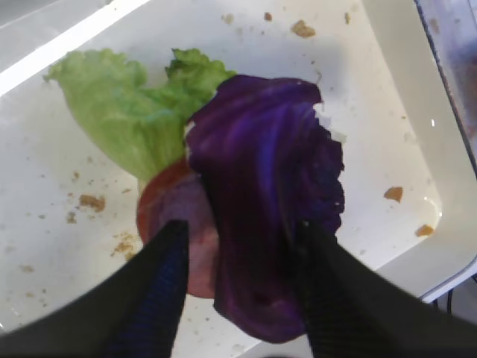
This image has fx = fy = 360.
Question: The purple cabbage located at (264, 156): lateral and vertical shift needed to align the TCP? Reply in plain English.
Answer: Approximately 0.3 inches to the right and 1.2 inches up.

